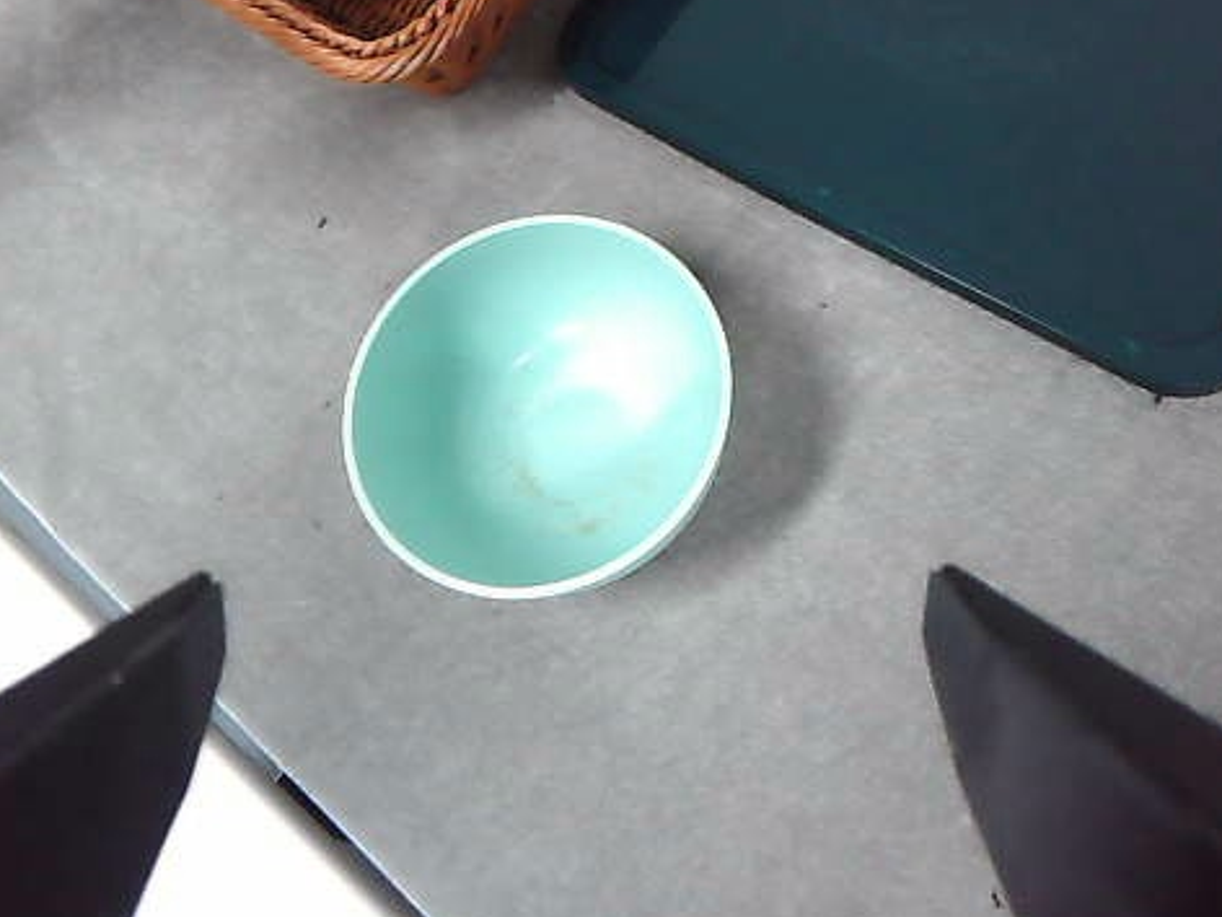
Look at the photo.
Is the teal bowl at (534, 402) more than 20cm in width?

no

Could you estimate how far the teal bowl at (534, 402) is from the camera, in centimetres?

roughly 40.3cm

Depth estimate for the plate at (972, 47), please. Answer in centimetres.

roughly 41.0cm

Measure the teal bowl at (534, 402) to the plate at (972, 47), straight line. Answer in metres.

roughly 0.197m

